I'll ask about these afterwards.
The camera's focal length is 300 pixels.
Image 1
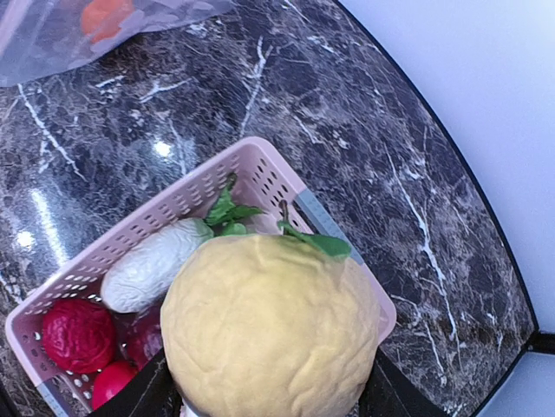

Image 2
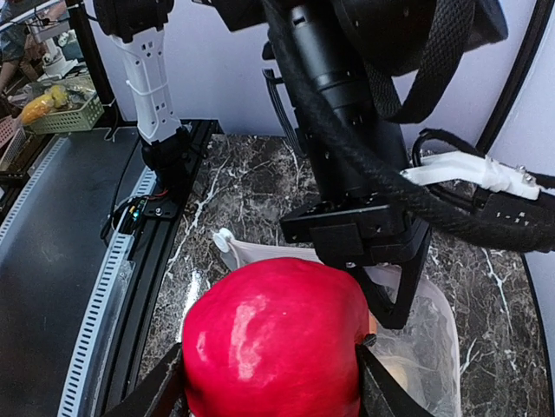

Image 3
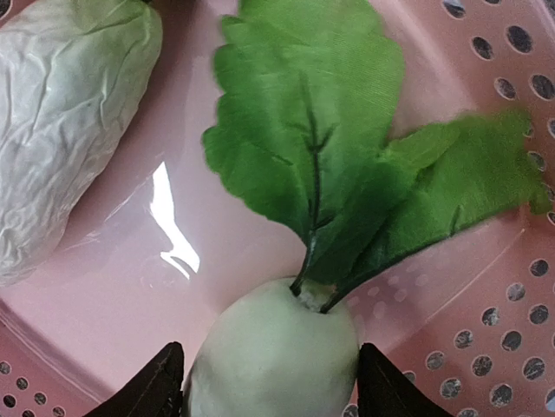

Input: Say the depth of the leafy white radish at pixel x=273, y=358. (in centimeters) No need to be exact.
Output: 7 cm
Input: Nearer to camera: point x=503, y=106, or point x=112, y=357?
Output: point x=503, y=106
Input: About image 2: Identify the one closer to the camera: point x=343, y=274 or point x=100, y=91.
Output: point x=343, y=274
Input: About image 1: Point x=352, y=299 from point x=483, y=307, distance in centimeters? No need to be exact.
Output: 41 cm
